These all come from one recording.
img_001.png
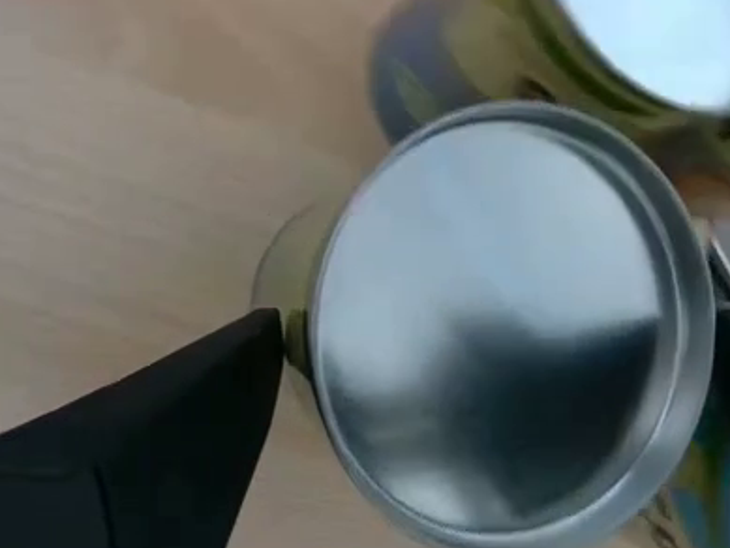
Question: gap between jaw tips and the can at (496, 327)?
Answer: 0.5 cm

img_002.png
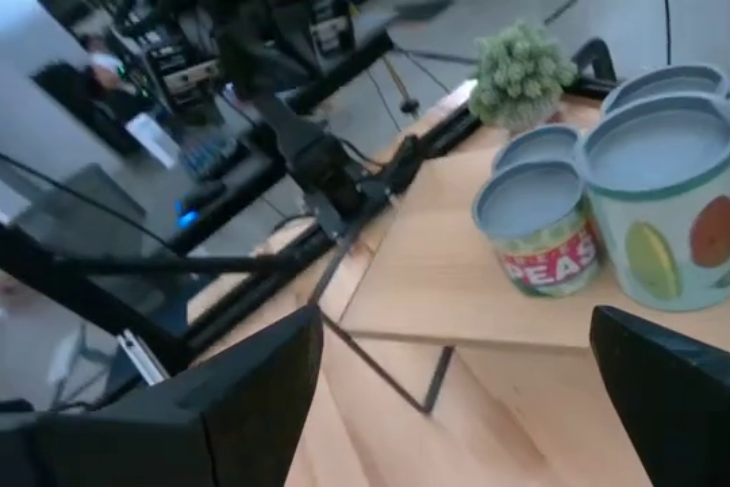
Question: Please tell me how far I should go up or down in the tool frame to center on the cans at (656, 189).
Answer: up: 1.6 cm

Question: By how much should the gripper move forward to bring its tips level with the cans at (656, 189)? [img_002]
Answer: 7.2 cm

